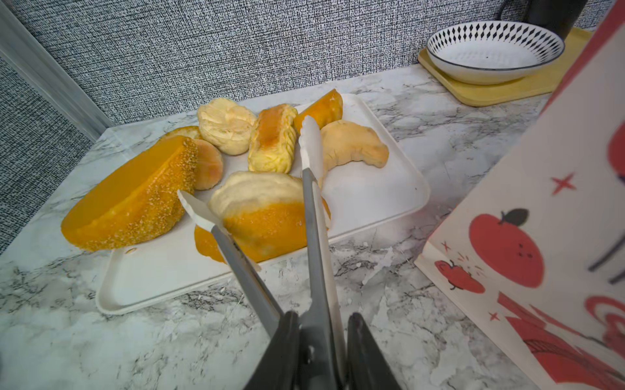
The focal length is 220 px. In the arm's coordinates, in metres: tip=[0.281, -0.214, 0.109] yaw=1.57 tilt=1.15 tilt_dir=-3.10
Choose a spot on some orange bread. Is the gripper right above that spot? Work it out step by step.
Orange bread: at (131, 209)
Where the gripper would land: (319, 322)
Error right in the image ≈ -0.187 m
Error up in the image ≈ 0.105 m
Image right, in the arm's axes = (cos(yaw), sin(yaw)) = (cos(1.57), sin(1.57)) = (0.001, 1.000)
Image up, in the arm's axes = (-sin(yaw), cos(yaw)) = (-1.000, 0.001)
Move = error right × image right + error up × image up = -0.187 × (0.001, 1.000) + 0.105 × (-1.000, 0.001) = (-0.105, -0.187) m
Target = tip + move = (0.281, -0.214) + (-0.105, -0.187) = (0.176, -0.401) m
Length of the move = √((-0.105)² + (-0.187)²) = 0.214 m
Lined up (within 0.02 m)? 0.214 ≥ 0.02, so no
